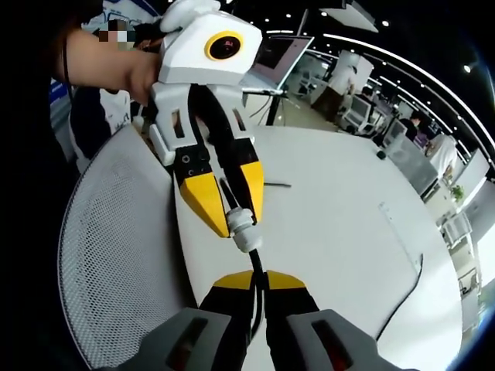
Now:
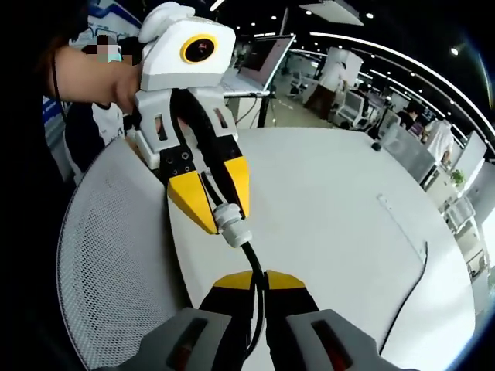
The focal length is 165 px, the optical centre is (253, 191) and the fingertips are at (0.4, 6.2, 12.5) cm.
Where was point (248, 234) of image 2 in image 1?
[258, 240]
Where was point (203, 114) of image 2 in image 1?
[221, 113]
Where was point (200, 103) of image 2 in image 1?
[219, 102]
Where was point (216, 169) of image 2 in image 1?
[230, 171]
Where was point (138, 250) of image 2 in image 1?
[143, 243]
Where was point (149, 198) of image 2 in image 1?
[156, 189]
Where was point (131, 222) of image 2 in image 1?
[138, 214]
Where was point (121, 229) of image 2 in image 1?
[127, 221]
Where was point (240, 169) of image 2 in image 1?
[255, 174]
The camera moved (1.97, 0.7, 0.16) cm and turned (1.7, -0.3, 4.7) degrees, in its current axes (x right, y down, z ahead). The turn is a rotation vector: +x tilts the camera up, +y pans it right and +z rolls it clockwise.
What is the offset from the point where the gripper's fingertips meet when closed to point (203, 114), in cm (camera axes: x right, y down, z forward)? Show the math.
Match in image 1: (221, 113)
Lens distortion: too large to triangulate
Depth by eye ~ 13.3 cm
Right of the camera ~ -4.6 cm
Down from the camera ~ -7.1 cm
From the fingertips = (right, down, depth) - fingertips = (-4.6, -7.1, 13.3) - (0.4, 6.2, 12.5) = (-5.0, -13.3, 0.8) cm
Between the fingers? no
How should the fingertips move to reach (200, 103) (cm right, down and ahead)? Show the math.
Match in image 1: (219, 102)
Lens distortion: too large to triangulate
Depth by eye ~ 13.4 cm
Right of the camera ~ -5.0 cm
Down from the camera ~ -8.3 cm
From the fingertips = (right, down, depth) - fingertips = (-5.0, -8.3, 13.4) - (0.4, 6.2, 12.5) = (-5.4, -14.5, 0.9) cm
Between the fingers? no
